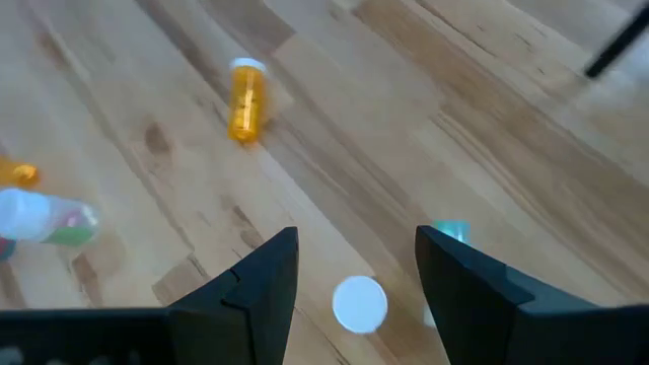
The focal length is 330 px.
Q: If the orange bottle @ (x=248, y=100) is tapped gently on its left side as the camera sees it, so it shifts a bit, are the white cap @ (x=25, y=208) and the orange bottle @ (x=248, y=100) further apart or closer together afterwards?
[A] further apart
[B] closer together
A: [A]
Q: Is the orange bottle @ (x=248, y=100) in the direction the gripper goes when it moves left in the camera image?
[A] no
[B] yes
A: [B]
